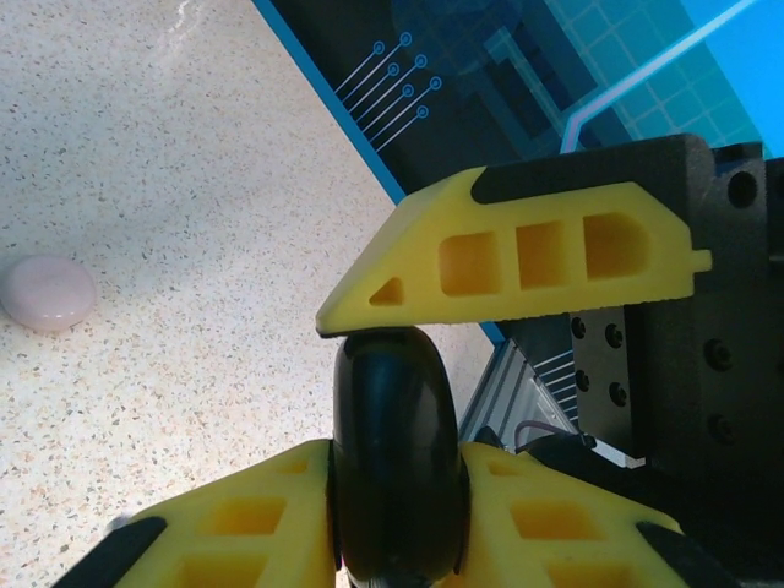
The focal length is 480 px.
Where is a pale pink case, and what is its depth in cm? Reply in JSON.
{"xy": [47, 294], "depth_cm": 28.3}
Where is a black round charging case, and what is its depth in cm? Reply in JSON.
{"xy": [392, 453], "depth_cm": 7.1}
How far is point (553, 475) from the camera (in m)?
0.08
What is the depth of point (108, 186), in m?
0.37
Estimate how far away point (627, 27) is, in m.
0.56
